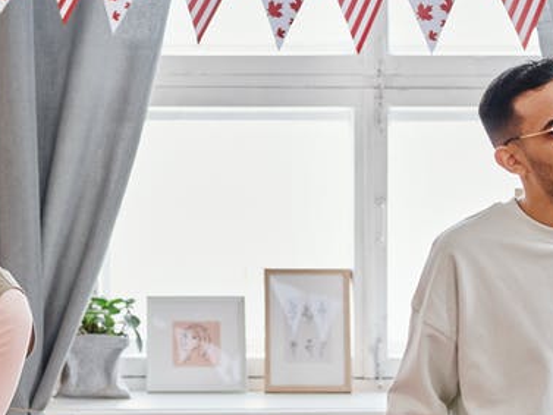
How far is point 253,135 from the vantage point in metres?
4.54

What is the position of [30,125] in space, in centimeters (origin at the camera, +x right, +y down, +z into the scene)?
(-64, -21, 412)

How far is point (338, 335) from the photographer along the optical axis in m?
4.37

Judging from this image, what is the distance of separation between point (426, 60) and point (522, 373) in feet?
6.39

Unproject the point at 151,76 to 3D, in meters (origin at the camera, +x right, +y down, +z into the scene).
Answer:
(-0.33, -0.34, 4.22)

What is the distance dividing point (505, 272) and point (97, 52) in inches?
68.2

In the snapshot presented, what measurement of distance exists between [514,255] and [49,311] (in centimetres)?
169

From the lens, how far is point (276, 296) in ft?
14.3

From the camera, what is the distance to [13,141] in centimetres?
410

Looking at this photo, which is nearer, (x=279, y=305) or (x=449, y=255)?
(x=449, y=255)

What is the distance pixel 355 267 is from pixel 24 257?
973 mm

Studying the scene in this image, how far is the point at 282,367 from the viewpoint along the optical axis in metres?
4.36

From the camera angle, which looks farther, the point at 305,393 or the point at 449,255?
the point at 305,393

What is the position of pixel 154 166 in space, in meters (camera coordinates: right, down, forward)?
(-0.34, -0.12, 4.50)

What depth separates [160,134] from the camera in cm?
451

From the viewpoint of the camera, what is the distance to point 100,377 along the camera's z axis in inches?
168

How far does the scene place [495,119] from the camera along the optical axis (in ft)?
9.45

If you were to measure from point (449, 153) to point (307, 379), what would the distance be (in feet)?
2.58

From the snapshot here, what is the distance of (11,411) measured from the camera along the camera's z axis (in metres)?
4.01

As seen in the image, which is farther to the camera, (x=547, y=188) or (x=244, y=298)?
(x=244, y=298)

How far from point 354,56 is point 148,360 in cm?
103
